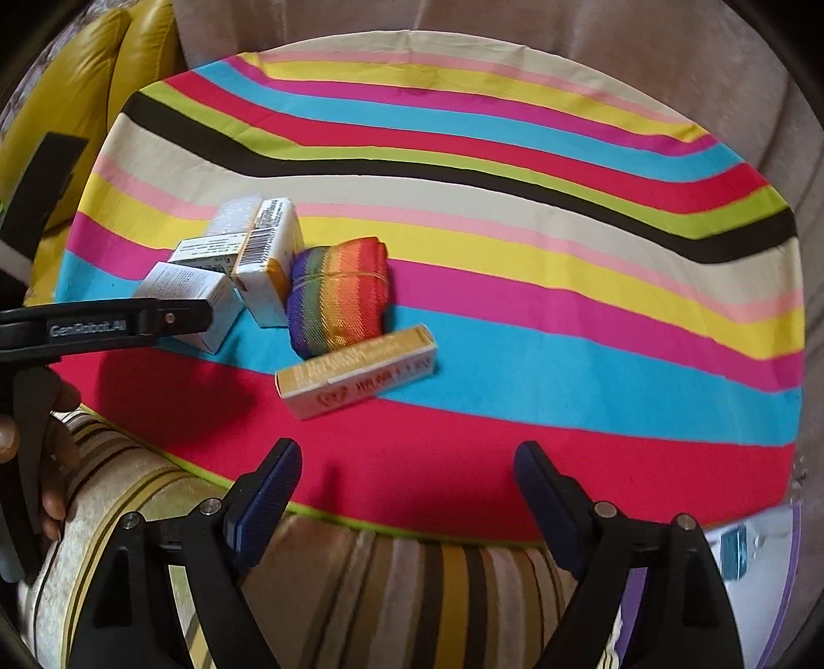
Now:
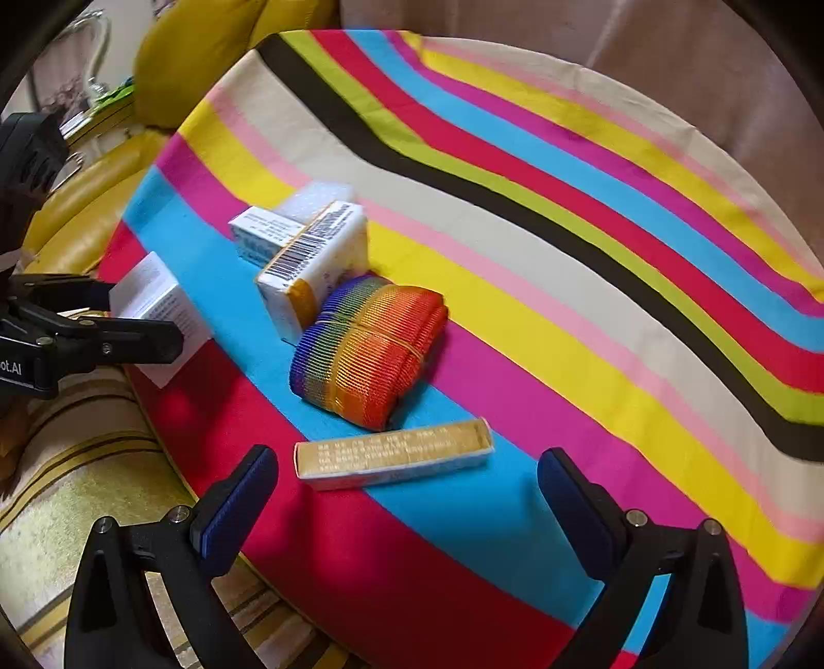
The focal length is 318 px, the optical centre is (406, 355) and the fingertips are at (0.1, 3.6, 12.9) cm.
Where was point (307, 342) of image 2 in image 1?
[295, 304]
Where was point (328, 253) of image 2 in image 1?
[281, 234]
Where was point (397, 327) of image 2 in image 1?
[358, 265]
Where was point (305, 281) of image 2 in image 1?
[274, 259]
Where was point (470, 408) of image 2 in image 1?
[435, 308]
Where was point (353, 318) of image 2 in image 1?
[321, 272]
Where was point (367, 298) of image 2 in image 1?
[324, 256]
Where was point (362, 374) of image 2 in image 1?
[349, 307]
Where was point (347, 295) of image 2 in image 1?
[307, 261]
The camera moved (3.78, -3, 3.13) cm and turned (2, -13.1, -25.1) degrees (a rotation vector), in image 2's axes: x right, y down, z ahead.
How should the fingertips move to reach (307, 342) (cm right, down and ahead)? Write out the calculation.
In image 1: (295, 304)
Lens distortion: small
Corrected for the turn = (295, 304) rotated by (-2, 13.1, 25.1) degrees = (398, 292)
Disparity in x = 398 - 307 = 91 px
Pixels from centre = 398 - 406 = -8 px
Depth = (focal length * move right - pixels from centre * move ahead) / disparity = (318 * 3.78 - (-8) * 3.13) / 91 = (1202.04 - (-25.04)) / 91 = 1227.08 / 91 = 13.5 cm
Right of the camera = (x - centre x) * depth / focal length = (307 - 406) * 13.5 / 318 = -4.2 cm
Down from the camera = (y - centre y) * depth / focal length = (342 - 355) * 13.5 / 318 = -0.6 cm
Offset = (right, down, depth) - fingertips = (-4.2, -0.6, 13.5) - (0.1, 3.6, 12.9) = (-4.3, -4.2, 0.6) cm
Between the fingers? no
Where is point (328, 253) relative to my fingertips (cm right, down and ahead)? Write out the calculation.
In image 1: (281, 234)
Lens distortion: noticeable, but triangulation still works here
Corrected for the turn = (281, 234) rotated by (-2, 13.1, 25.1) degrees = (414, 227)
Disparity in x = 414 - 328 = 86 px
Pixels from centre = 414 - 406 = 8 px
Depth = (focal length * move right - pixels from centre * move ahead) / disparity = (318 * 3.78 - 8 * 3.13) / 86 = (1202.04 - 25.04) / 86 = 1177 / 86 = 13.7 cm
Right of the camera ≈ -3.5 cm
Down from the camera ≈ -4.7 cm
Offset = (right, down, depth) - fingertips = (-3.5, -4.7, 13.7) - (0.1, 3.6, 12.9) = (-3.6, -8.3, 0.8) cm
Between the fingers? no
